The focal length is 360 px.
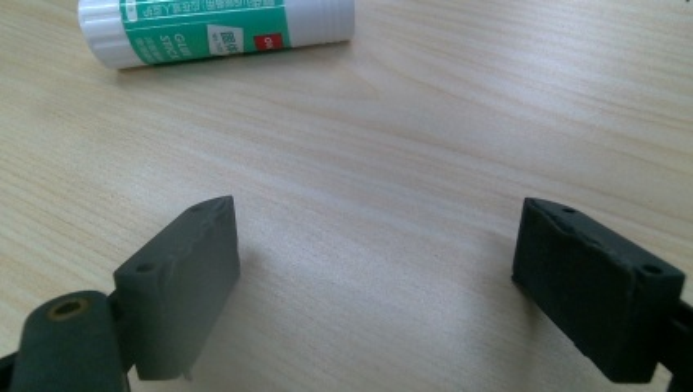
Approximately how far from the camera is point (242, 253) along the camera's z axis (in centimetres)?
10.5

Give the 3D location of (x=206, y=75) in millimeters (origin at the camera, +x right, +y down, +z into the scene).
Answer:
(-55, -47, 140)

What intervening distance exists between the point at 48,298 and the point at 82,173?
0.135 ft

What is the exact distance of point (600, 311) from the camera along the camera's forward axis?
0.213ft

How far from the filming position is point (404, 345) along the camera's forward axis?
9.3 cm

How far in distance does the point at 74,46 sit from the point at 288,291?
0.14 m

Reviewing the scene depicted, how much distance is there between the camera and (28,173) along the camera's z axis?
0.389 ft

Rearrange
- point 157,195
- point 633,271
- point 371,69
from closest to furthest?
point 633,271, point 157,195, point 371,69

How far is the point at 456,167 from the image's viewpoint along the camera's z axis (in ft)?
0.39

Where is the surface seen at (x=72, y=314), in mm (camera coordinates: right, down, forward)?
(-39, 17, 50)

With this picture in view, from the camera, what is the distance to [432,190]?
0.12m

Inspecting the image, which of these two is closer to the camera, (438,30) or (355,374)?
(355,374)

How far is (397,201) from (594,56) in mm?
109

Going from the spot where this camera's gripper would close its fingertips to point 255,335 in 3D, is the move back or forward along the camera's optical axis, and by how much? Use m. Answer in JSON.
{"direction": "back", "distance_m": 0.018}

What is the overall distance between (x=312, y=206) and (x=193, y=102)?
0.06 metres

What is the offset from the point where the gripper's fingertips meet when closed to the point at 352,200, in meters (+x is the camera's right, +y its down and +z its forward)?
(-0.007, -0.005, 0.002)

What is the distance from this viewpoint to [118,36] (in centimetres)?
12.5

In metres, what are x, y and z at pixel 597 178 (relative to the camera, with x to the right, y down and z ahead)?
(0.084, -0.006, 0.117)

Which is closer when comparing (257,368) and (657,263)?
(657,263)

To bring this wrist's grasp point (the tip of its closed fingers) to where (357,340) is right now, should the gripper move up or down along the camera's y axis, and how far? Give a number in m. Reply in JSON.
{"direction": "down", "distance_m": 0.032}

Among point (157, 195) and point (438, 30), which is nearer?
point (157, 195)

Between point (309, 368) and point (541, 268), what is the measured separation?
62mm

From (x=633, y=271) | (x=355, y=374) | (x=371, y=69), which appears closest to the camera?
(x=633, y=271)

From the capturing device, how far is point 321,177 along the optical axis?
118 millimetres

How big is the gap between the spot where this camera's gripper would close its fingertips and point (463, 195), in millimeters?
30

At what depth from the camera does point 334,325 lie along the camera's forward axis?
0.10 m
